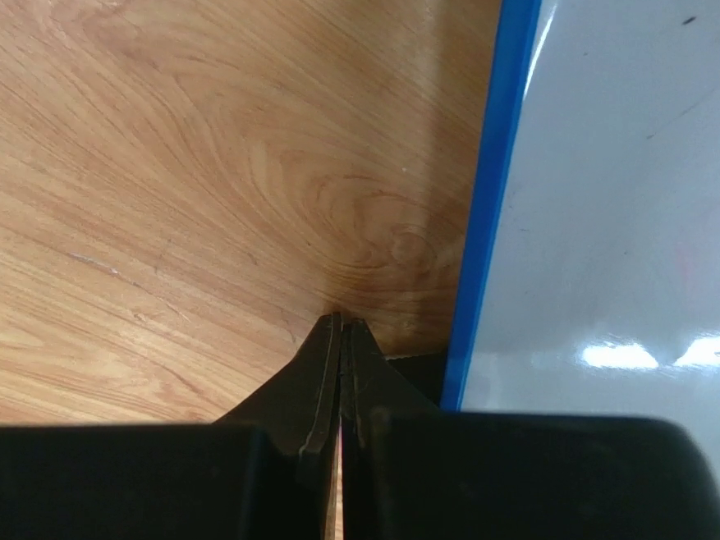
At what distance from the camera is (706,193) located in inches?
5.25

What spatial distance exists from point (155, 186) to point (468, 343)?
0.092 m

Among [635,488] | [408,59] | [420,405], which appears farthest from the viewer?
[408,59]

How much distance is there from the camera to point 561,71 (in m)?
0.112

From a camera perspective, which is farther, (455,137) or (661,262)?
(661,262)

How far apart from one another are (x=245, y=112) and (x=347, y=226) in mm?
37

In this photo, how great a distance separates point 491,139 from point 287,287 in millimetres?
64

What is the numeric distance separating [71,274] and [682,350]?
179mm

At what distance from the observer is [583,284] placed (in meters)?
0.148

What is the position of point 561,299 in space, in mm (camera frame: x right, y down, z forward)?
(56, 8, 151)

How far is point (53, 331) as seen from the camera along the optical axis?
0.472 feet

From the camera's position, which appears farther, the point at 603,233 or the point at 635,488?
the point at 603,233

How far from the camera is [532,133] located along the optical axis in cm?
12.0

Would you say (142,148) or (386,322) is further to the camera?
(386,322)

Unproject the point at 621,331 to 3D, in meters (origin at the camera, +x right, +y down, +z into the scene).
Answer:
(0.077, 0.018, 0.160)

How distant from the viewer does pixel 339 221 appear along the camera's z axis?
0.131m

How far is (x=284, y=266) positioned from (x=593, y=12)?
89mm

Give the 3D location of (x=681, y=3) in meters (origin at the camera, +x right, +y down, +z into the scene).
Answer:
(0.064, -0.053, 0.106)

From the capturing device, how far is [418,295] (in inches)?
5.88

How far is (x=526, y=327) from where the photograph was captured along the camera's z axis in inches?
6.15

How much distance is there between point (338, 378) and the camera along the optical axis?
105 millimetres

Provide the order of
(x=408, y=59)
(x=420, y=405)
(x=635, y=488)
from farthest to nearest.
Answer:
(x=408, y=59), (x=420, y=405), (x=635, y=488)

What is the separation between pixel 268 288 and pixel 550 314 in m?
0.081
